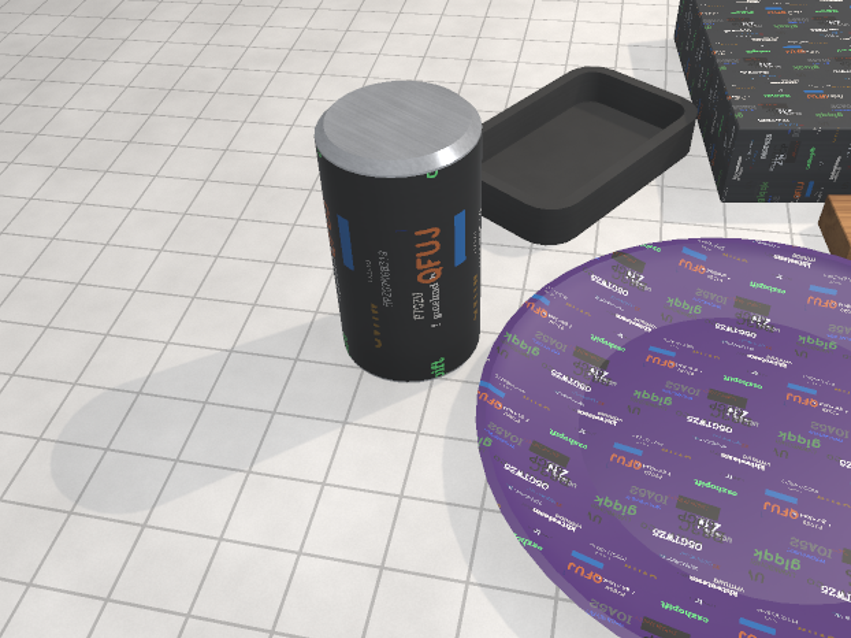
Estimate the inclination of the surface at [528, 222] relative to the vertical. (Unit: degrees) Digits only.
0
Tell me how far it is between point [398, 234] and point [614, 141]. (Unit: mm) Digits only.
245
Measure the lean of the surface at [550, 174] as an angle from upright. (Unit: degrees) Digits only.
90
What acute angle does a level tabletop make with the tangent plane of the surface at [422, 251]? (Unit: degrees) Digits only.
90
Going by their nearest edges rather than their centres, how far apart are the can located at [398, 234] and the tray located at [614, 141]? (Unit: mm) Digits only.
61
